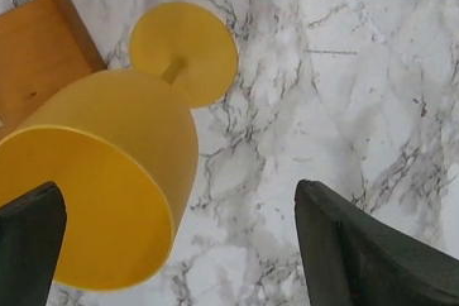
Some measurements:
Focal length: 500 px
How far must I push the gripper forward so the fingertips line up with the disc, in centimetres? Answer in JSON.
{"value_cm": 17.1}
